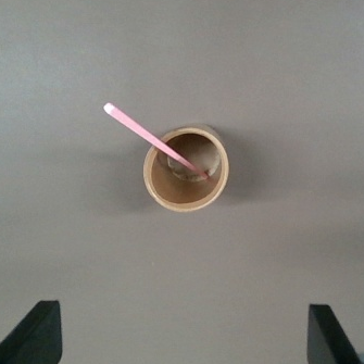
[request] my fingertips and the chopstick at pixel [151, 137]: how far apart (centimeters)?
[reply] 23 centimeters
